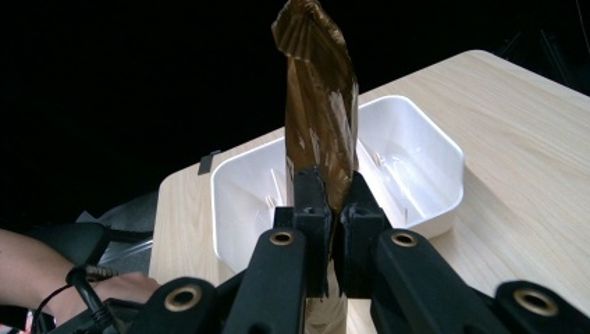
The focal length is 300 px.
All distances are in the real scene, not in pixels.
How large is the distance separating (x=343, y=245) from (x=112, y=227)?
1.634 metres

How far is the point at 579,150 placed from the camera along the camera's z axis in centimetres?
32.5

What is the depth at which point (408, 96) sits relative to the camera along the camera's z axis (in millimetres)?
486

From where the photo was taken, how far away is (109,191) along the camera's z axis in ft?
4.179

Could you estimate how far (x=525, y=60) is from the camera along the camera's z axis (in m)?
1.172

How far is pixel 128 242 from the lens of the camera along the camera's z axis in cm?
134.3

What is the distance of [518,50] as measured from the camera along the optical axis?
3.824 feet

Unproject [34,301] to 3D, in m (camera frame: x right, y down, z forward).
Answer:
(-0.265, 0.137, 0.306)

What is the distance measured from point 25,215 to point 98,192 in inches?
10.05

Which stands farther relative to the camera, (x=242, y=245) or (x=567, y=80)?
(x=567, y=80)

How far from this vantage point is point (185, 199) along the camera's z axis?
1.547 feet

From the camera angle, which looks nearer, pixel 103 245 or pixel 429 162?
pixel 429 162

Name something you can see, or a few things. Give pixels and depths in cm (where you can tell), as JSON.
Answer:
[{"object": "bag", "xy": [320, 118]}, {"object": "white bin", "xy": [430, 181], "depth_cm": 33.8}]

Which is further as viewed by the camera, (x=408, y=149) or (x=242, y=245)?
(x=408, y=149)

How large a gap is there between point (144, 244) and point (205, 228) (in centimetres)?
111.5

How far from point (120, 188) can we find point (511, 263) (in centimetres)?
137.0

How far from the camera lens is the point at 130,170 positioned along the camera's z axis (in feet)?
4.018

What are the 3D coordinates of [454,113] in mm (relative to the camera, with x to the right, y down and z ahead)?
(226, -75, 426)
